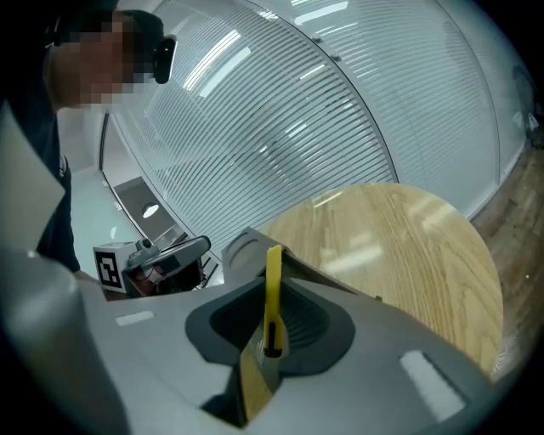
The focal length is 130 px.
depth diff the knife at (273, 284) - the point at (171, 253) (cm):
-4.8
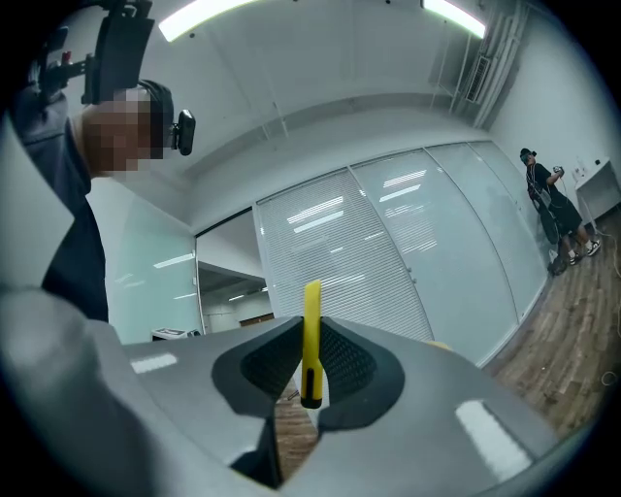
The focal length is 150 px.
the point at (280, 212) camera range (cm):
148.6
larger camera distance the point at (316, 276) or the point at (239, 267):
point at (239, 267)
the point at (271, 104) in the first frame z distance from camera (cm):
38.3
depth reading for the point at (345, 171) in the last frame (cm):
152.2
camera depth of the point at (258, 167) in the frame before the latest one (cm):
50.9
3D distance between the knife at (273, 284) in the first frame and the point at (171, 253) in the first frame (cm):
14.5
